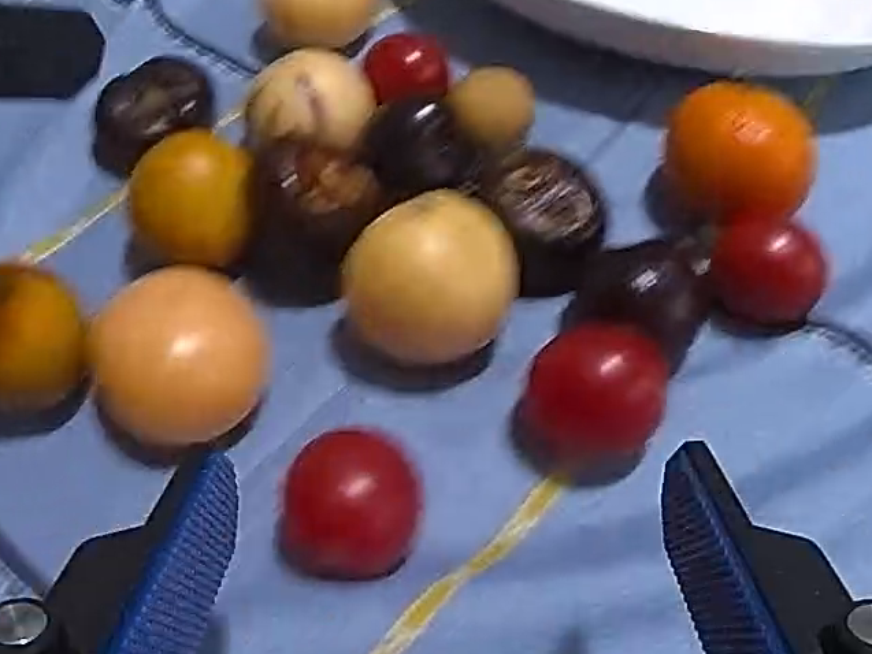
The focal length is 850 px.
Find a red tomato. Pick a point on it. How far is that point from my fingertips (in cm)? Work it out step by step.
Where the fingertips would meet: at (460, 477), depth ≈ 12.9 cm
Red tomato: at (349, 500), depth ≈ 15.5 cm
Forward = object depth - fingertip depth = 15.5 - 12.9 = 2.6 cm
Right of the fingertips ≈ -2.1 cm
Down from the fingertips ≈ 1.2 cm
Straight-line distance = √(forward² + right² + down²) = √(2.6² + (-2.1)² + 1.2²) = 3.6 cm
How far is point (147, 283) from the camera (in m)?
0.19
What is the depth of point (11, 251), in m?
0.23
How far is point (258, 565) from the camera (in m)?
0.17
